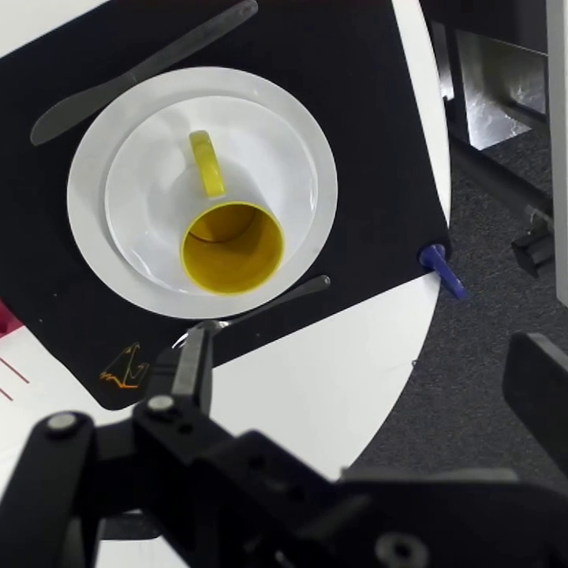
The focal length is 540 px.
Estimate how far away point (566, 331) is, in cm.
181.2
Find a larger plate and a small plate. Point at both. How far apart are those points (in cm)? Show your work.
Larger plate: at (180, 85), depth ≈ 42.8 cm
Small plate: at (151, 184), depth ≈ 47.5 cm
Gap across the image ≈ 7.6 cm
Depth gap = 47.5 - 42.8 = 4.7 cm
Total distance = √(gap across the image² + depth gap²) = √(7.6² + 4.7²) = 8.9 cm
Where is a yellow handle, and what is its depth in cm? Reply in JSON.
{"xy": [200, 143], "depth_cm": 43.4}
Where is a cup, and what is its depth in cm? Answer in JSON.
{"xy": [232, 239], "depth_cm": 50.9}
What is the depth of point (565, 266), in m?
0.613
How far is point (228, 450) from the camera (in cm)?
9.3
